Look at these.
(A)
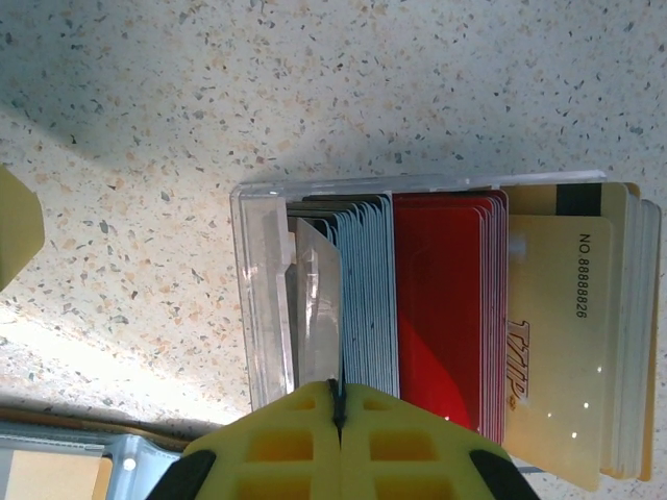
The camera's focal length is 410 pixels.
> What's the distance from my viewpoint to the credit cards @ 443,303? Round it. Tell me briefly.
I'd say 13 cm.
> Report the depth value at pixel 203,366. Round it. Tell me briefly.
About 18 cm.
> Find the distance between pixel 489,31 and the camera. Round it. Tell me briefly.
Close to 17 cm.
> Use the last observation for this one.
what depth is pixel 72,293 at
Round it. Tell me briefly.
Its depth is about 16 cm.
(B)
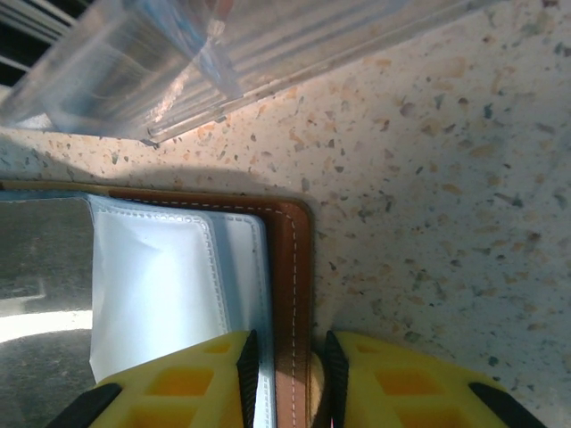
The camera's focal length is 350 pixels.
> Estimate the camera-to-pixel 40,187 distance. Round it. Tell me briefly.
Somewhere near 11 cm.
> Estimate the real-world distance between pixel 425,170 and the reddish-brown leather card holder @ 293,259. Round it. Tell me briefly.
Close to 4 cm.
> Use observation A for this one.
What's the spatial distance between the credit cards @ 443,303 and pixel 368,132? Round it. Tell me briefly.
Roughly 8 cm.
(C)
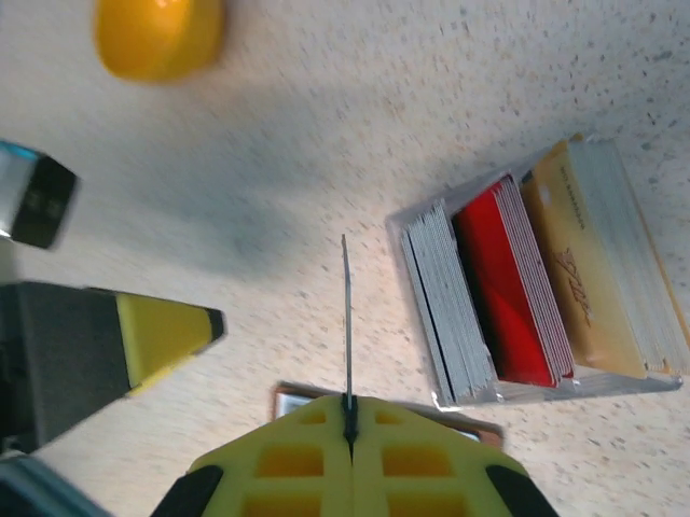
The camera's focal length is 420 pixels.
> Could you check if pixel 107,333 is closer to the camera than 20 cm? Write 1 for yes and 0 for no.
1
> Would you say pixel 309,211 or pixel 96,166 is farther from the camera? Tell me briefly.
The farther one is pixel 96,166.
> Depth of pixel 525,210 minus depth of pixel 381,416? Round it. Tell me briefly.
That's about 10 cm.
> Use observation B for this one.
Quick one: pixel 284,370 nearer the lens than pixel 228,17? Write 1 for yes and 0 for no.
0
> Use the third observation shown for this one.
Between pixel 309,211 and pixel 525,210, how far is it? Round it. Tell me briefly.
The distance is about 16 cm.
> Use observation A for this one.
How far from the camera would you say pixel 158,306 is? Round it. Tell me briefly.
About 17 cm.
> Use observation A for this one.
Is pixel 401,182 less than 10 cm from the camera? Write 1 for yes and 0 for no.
0
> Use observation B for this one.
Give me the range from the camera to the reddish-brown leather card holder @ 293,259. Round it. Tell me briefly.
I'd estimate 8 cm.
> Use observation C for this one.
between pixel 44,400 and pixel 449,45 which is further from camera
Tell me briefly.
Pixel 449,45 lies farther out.
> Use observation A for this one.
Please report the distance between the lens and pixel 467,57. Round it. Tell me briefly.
Pixel 467,57 sits about 18 cm away.
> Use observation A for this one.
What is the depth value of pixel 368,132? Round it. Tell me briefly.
17 cm.
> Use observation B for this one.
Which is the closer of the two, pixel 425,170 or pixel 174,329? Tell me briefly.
I'd say pixel 425,170.
